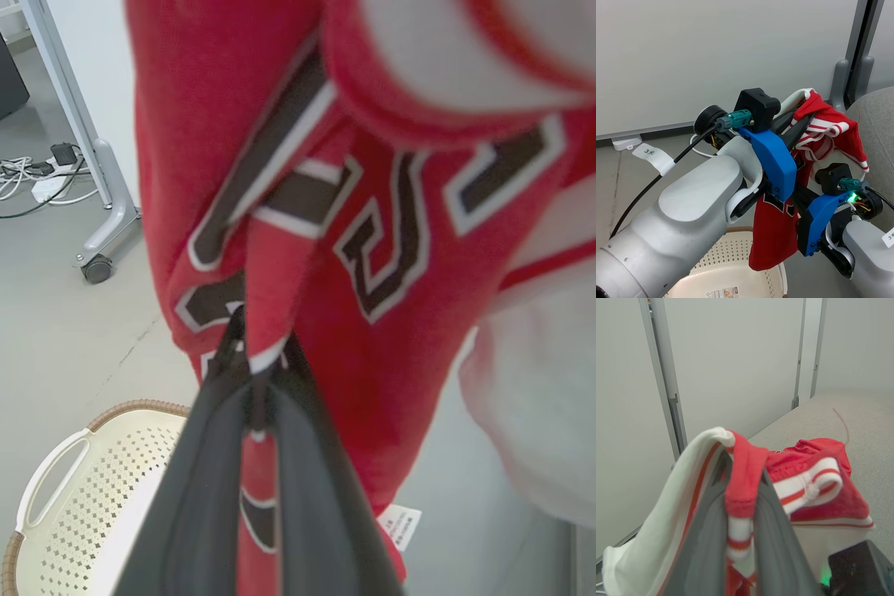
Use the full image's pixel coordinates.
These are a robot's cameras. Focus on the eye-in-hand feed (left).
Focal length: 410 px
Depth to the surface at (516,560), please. 48.0 cm
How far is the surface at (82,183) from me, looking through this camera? 117.4 cm
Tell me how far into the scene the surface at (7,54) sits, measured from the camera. 167.4 cm
